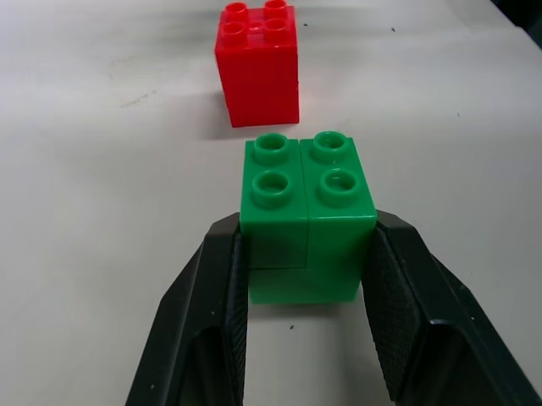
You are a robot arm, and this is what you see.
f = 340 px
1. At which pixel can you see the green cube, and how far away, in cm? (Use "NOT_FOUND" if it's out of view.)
(302, 212), 7.8 cm
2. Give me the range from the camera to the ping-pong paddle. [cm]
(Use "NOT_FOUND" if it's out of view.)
NOT_FOUND
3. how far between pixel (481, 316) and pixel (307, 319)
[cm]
about 4.3 cm
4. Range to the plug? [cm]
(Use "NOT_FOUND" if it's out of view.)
NOT_FOUND
